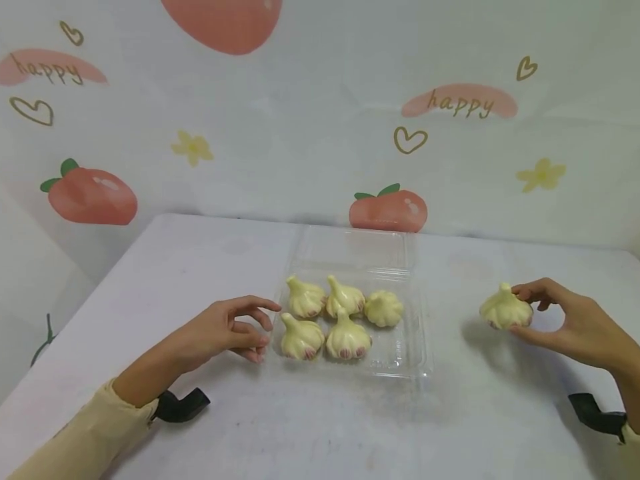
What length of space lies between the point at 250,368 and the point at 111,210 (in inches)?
19.06

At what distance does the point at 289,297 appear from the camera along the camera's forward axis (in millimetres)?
482

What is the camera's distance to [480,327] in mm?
480

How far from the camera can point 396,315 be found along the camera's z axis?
458 millimetres

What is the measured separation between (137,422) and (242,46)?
521mm

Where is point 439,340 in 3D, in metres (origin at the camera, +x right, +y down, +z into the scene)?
(0.182, 0.170, 0.463)

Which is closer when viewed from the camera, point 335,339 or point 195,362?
point 195,362

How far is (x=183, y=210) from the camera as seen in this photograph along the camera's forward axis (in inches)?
26.89

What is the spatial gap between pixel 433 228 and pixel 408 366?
0.305 metres

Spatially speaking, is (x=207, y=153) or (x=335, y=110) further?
(x=207, y=153)

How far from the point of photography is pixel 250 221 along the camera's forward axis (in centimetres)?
67.1

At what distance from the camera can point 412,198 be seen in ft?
1.915

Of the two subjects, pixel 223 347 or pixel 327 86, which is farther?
pixel 327 86

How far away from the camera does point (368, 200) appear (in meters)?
0.605

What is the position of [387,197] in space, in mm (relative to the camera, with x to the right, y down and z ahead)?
(130, -91, 592)

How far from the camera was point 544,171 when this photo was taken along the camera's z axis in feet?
1.632

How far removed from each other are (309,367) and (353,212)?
33.2cm

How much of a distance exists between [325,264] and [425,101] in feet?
1.109

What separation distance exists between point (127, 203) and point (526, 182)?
2.539ft

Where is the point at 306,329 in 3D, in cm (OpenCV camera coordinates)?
(-1.7, 13.6, 42.7)

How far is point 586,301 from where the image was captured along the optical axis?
352 mm

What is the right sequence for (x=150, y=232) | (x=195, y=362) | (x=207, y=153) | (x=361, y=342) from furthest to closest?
(x=150, y=232) → (x=207, y=153) → (x=361, y=342) → (x=195, y=362)

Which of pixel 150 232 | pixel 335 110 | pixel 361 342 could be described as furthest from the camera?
pixel 150 232
